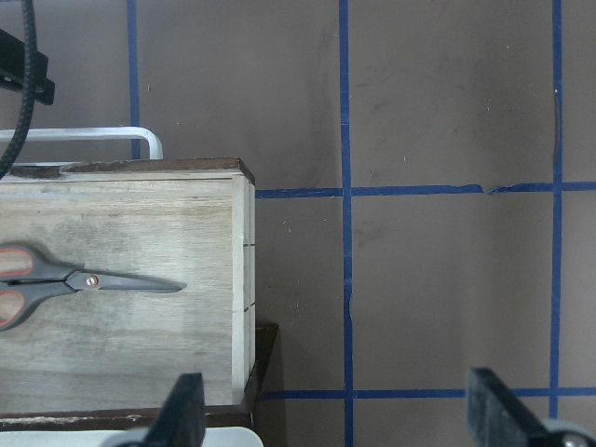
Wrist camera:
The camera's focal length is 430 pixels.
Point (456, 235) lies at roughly 49.7 cm from the camera.
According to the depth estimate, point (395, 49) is 48.7 cm from the camera.
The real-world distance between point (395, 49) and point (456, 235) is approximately 22.2 cm.
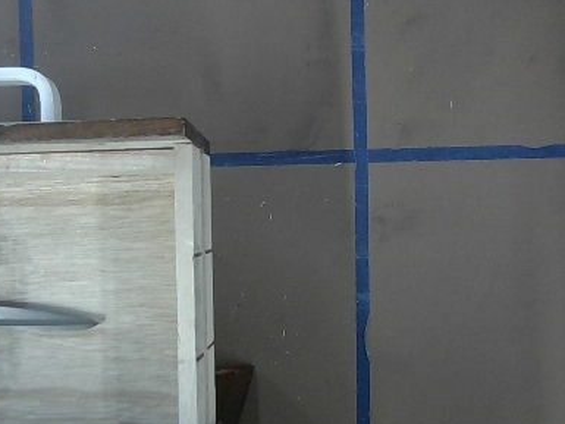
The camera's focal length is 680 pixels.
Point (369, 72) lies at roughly 48.8 cm from the camera.
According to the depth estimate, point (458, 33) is 48.4 cm from the camera.
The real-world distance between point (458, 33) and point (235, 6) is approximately 16.0 cm.
